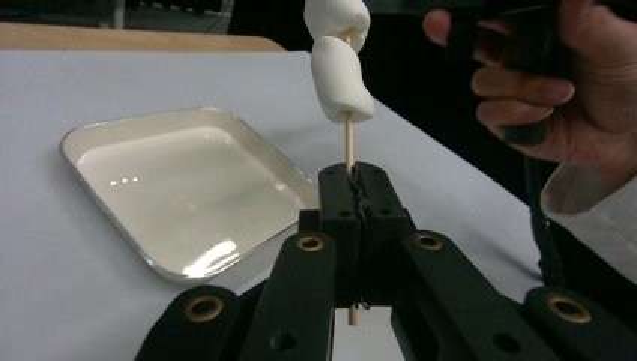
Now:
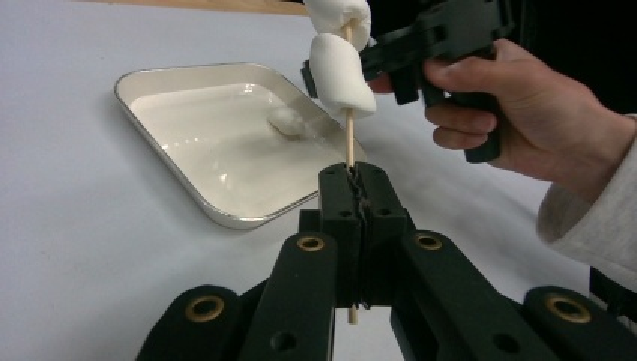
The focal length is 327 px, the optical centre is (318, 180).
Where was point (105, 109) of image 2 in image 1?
[51, 166]
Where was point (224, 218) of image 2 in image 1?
[173, 276]
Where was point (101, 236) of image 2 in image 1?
[36, 309]
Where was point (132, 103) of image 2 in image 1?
[79, 159]
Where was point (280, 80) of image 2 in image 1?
[237, 123]
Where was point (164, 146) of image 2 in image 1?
[112, 204]
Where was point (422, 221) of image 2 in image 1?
hidden
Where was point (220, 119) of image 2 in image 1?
[174, 168]
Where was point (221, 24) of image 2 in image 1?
[181, 66]
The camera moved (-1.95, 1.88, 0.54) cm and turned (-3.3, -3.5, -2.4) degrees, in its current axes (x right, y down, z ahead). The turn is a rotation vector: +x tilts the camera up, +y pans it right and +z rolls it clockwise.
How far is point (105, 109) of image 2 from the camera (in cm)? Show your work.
In image 1: (51, 166)
Lens distortion: small
Without the rotation = (51, 166) rotated by (3.3, 3.5, 2.4) degrees = (83, 138)
Shift in y = 138 − 109 = 29 px
Pixels from centre = 138 − 180 = -42 px
Depth = (focal length × move down − pixels from centre × move ahead) ÷ shift = (327 × 1.88 − (-42) × 0.54) ÷ 29 = (614.76 − (-22.68)) ÷ 29 = 637.44 ÷ 29 = 22.0 cm
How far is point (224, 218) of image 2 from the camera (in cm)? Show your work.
In image 1: (173, 276)
Lens distortion: small
Without the rotation = (173, 276) rotated by (3.3, 3.5, 2.4) degrees = (195, 248)
Shift in y = 248 − 218 = 30 px
Pixels from centre = 248 − 180 = 68 px
Depth = (focal length × move down − pixels from centre × move ahead) ÷ shift = (327 × 1.88 − 68 × 0.54) ÷ 30 = (614.76 − 36.72) ÷ 30 = 578.04 ÷ 30 = 19.3 cm
